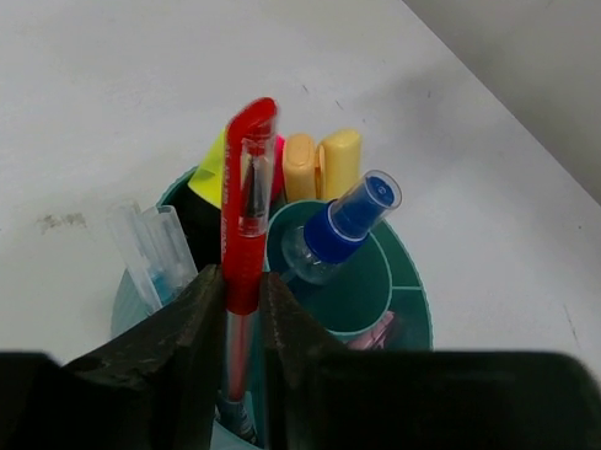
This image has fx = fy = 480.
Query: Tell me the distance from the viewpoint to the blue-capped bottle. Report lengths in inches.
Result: It's about 7.8 inches away.
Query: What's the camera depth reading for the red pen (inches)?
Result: Approximately 4.6 inches.
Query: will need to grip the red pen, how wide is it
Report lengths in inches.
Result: Around 0.5 inches, I'd say.
